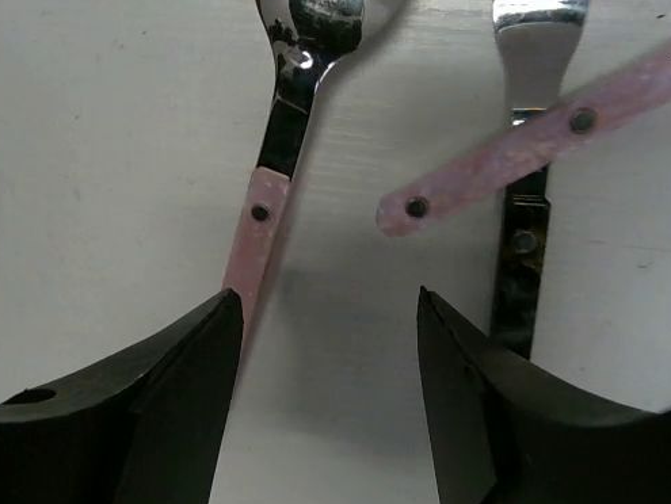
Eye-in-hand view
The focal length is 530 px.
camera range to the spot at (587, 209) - 15.0 centimeters
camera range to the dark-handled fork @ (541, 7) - 13.4 centimeters
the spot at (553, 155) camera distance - 13.1 centimeters
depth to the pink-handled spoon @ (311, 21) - 14.1 centimeters
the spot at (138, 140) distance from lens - 16.7 centimeters
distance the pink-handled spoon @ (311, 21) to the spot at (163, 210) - 7.7 centimeters
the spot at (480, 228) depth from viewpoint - 15.8 centimeters
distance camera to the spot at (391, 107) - 15.0 centimeters
